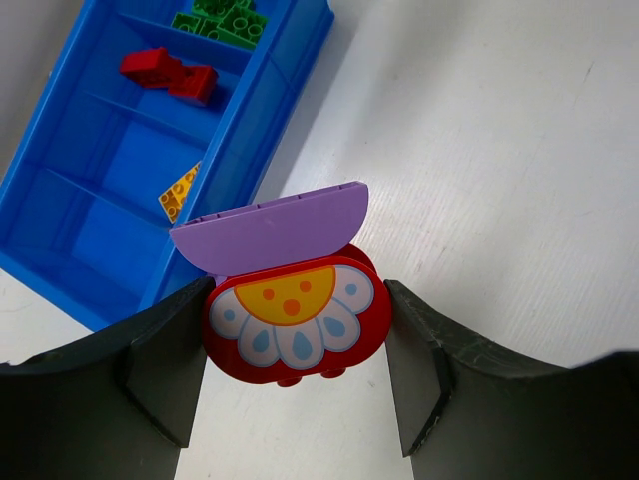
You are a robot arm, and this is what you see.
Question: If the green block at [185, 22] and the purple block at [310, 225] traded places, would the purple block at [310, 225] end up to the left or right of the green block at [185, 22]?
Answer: left

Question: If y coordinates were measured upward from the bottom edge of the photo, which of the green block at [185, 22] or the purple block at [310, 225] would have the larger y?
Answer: the green block

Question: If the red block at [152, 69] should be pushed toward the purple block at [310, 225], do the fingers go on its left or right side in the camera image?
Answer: left

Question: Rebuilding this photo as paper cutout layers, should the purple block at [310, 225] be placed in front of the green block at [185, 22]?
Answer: yes

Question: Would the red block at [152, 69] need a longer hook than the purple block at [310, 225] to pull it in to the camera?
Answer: yes

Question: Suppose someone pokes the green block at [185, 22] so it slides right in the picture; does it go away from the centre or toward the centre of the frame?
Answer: toward the centre

